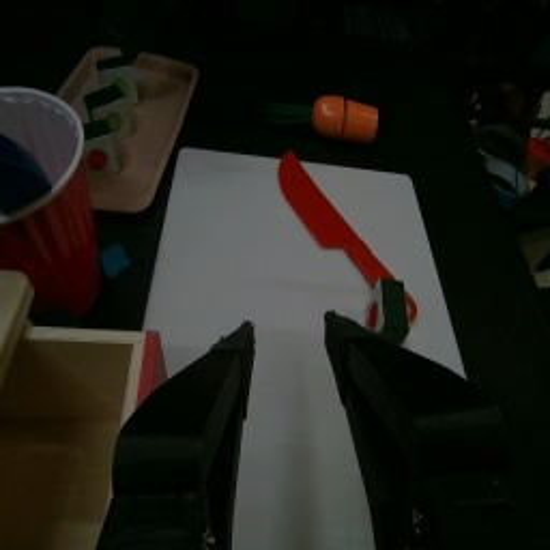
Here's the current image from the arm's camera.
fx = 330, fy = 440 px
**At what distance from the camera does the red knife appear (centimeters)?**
32.6

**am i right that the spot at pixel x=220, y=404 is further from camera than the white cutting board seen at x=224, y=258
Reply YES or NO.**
NO

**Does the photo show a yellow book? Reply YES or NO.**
NO

